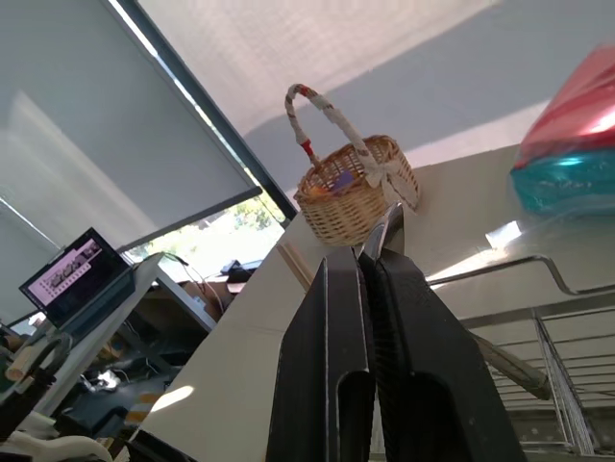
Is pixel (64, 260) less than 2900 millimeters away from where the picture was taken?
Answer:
yes
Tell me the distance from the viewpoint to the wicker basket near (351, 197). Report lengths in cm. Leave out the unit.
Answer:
58.9
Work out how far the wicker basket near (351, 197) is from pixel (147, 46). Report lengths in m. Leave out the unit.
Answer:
0.805
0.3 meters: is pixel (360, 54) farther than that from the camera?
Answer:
yes
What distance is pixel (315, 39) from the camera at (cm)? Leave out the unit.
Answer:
85.5
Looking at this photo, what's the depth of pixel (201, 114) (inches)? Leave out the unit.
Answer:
44.2
